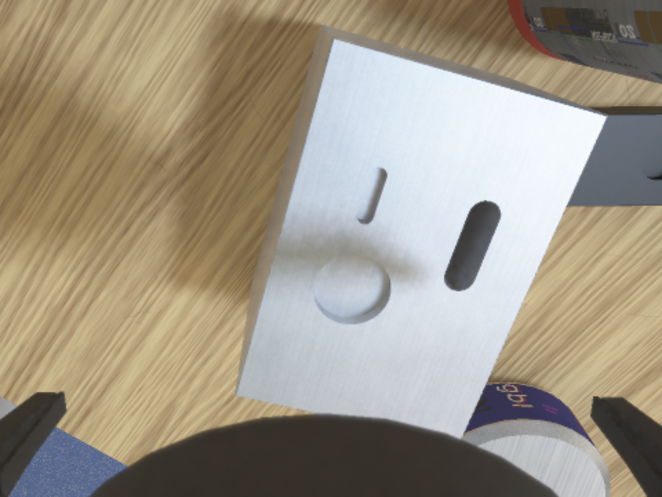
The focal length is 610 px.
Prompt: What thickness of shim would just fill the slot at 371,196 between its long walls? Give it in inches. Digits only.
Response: 0.2

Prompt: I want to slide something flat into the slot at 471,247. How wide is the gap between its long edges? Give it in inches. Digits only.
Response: 0.4

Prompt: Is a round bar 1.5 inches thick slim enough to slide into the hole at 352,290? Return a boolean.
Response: false

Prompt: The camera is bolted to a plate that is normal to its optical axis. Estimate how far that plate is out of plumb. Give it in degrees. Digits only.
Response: 68

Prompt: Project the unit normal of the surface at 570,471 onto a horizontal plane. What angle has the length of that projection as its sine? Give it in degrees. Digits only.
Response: 0

